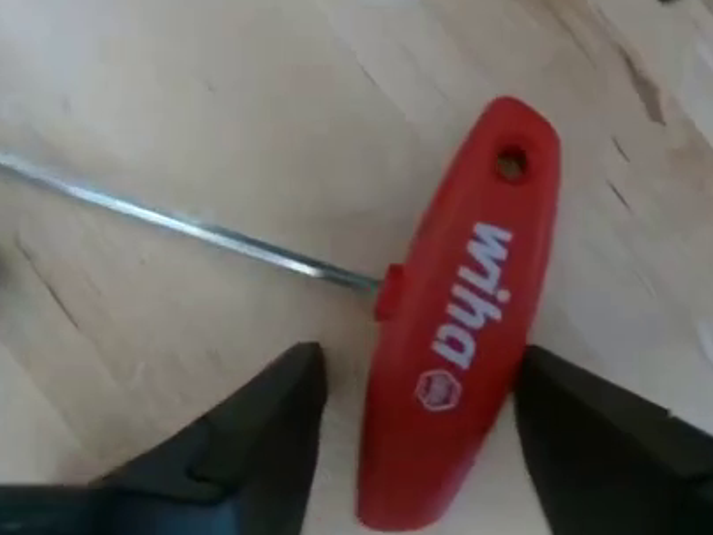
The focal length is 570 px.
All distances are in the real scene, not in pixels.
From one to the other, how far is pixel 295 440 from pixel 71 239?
5.0cm

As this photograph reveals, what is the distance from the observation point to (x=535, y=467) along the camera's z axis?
0.303 ft

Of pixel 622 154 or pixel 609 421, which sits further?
pixel 622 154

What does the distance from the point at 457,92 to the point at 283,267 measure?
0.135 feet

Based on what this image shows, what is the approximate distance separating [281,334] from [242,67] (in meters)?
0.045

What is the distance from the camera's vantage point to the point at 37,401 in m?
0.094

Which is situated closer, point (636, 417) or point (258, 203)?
point (636, 417)

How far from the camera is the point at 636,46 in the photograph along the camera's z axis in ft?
0.315

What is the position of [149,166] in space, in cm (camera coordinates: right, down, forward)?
(-3.4, -1.7, 9.4)

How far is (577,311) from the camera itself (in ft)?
0.313

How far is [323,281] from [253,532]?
0.043 metres

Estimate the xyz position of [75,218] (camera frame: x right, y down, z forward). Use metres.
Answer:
(-0.046, -0.008, 0.094)

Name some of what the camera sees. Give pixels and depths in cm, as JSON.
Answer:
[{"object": "red T-handle hex key", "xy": [463, 394], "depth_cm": 8.2}]

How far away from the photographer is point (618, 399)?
0.079 metres

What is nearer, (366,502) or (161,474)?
(161,474)

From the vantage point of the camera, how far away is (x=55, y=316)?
0.308 ft

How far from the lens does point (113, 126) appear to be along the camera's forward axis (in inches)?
3.72

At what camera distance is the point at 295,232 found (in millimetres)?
95
